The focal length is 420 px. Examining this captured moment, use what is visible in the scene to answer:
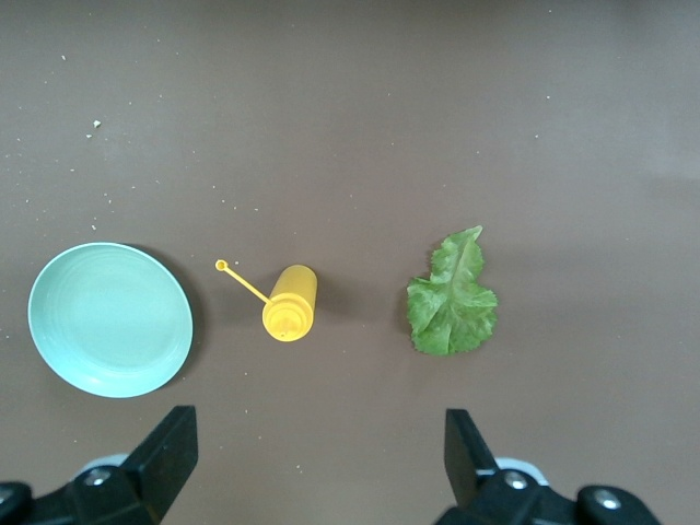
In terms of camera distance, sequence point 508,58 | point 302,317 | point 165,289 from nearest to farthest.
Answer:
point 302,317 → point 508,58 → point 165,289

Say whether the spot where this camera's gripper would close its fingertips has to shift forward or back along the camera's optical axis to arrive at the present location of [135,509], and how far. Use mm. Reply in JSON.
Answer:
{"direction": "back", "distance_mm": 73}

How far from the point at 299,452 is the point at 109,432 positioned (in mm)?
258

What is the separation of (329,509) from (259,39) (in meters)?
0.62

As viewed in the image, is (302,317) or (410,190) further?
(410,190)

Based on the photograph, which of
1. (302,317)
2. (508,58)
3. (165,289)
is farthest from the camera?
(165,289)

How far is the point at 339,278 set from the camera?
0.53 m

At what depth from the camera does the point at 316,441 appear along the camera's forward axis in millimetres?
573

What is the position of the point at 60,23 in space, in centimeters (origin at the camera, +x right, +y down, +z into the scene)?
(-32.9, -27.1, 47.3)

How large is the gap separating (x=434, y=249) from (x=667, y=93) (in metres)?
0.33

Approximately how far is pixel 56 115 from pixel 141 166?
11.2cm

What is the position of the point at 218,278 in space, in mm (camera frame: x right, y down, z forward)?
(-168, 18, 529)

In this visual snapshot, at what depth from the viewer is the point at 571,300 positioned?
21.29 inches

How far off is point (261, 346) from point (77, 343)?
0.24 meters

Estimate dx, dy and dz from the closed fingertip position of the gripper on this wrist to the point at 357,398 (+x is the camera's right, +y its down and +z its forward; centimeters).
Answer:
(1.7, 11.9, 39.8)

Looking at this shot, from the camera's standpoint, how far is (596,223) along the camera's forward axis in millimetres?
522

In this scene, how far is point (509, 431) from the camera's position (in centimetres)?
57.5

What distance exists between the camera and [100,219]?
20.25 inches

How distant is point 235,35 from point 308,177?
179 mm

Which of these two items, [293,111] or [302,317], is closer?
[302,317]

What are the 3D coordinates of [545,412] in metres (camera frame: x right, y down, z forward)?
(0.261, 0.202, 0.570)

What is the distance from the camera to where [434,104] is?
494mm

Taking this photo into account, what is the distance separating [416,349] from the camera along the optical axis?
55.0cm

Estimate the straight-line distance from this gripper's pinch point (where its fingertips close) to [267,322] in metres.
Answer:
0.23

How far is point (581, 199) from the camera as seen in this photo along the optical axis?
517 millimetres

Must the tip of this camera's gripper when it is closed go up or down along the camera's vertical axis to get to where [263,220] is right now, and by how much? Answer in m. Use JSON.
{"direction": "up", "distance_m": 0.113}

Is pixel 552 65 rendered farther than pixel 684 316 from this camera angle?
No
